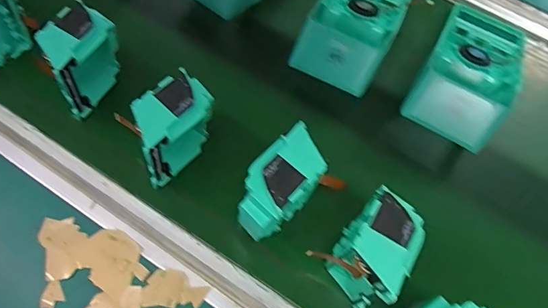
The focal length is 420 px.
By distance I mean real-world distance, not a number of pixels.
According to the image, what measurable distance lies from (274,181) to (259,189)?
12mm

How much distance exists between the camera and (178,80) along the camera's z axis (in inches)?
13.21

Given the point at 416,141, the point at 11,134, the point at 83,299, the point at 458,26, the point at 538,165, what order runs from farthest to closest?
the point at 538,165 → the point at 458,26 → the point at 416,141 → the point at 11,134 → the point at 83,299

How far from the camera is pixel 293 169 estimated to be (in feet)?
1.033

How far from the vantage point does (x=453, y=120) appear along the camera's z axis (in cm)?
41.4

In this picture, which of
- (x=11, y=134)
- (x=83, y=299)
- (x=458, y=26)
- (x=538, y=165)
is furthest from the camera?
(x=538, y=165)

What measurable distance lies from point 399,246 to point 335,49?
0.198m

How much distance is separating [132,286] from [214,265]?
67 millimetres

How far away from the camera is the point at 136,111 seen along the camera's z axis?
31.6cm

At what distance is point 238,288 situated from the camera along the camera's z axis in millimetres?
337

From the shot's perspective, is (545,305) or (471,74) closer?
(471,74)

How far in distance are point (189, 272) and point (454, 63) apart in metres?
0.332

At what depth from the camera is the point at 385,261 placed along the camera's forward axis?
0.294 meters

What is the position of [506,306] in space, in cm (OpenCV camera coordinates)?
(38.8, 26.2, 75.6)

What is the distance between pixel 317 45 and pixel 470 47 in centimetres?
17.1

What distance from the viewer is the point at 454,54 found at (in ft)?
1.504

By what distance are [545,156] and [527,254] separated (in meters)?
0.168

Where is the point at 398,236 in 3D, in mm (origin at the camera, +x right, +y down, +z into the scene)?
(84, 58, 302)

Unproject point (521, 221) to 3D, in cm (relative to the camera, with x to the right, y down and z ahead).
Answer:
(40.8, 11.7, 76.0)

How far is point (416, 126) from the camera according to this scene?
0.438 m

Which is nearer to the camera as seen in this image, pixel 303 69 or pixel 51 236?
pixel 51 236

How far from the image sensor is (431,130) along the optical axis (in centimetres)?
42.5

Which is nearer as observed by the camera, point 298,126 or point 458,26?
point 298,126
